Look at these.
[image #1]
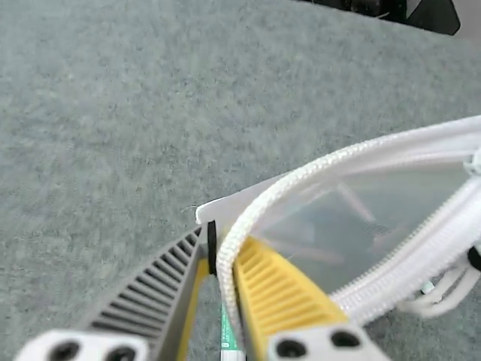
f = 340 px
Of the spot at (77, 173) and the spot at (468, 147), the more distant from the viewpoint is the spot at (77, 173).
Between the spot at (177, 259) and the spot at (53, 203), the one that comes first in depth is the spot at (177, 259).
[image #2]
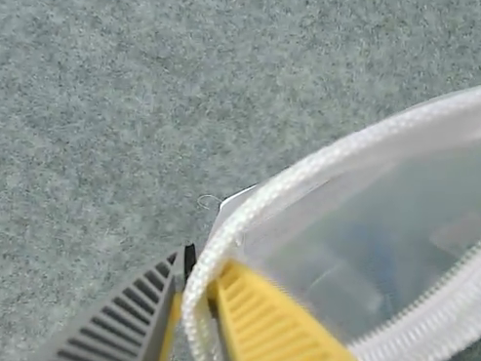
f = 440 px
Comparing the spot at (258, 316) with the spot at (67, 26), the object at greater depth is the spot at (67, 26).
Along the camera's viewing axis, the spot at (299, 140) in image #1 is 0.371 meters out.
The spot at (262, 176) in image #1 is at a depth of 0.347 meters.
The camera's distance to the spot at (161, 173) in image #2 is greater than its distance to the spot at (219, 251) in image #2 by 0.167 meters.
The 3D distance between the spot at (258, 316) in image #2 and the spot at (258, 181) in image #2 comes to 0.196 meters.
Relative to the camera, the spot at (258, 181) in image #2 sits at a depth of 0.294 meters.
